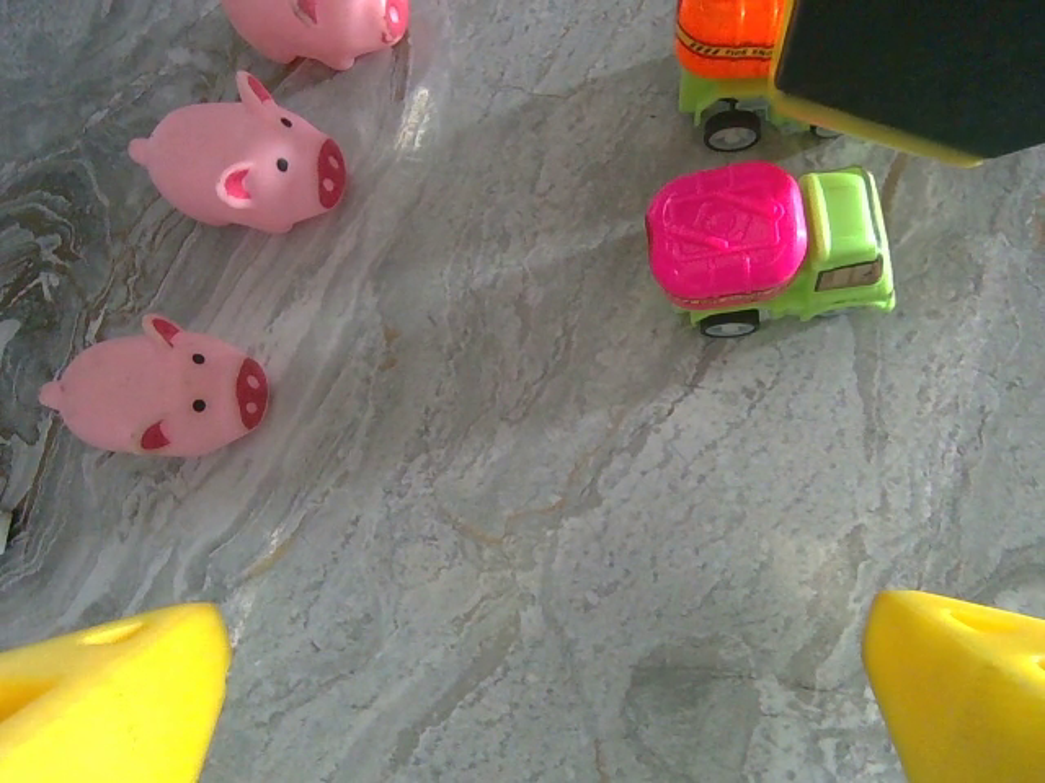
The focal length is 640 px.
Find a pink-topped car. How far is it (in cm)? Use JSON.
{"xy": [753, 243], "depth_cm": 11.6}
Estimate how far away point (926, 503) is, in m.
0.14
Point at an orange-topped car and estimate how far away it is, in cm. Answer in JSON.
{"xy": [724, 36], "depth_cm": 12.4}
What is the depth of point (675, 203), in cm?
12.2
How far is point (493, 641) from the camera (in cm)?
14.9
